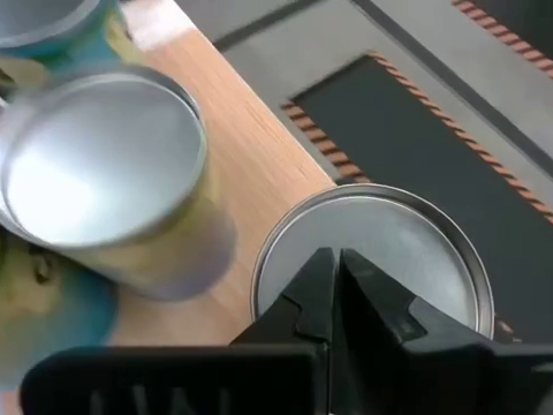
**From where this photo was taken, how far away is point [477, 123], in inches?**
55.3 in.

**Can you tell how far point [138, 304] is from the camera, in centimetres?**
20.0 cm.

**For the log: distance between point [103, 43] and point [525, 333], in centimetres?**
131.4 cm.

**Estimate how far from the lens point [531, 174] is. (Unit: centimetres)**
131.7 cm.

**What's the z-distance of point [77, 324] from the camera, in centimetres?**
16.8 cm.

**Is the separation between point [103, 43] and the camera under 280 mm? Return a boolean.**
True

